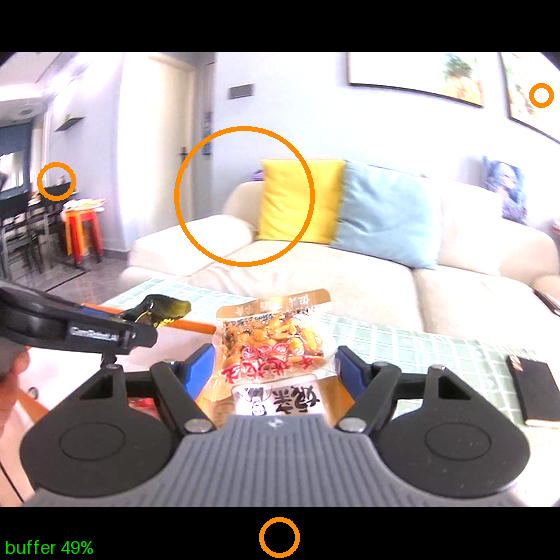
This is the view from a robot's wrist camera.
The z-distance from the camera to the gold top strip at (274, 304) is 180 mm.
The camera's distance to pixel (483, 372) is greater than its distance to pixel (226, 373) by 251 mm.
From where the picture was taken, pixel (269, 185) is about 1165 mm away.
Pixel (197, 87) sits 2297 mm from the camera.
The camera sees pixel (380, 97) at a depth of 1053 mm.
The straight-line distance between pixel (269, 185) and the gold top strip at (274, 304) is 1099 mm.
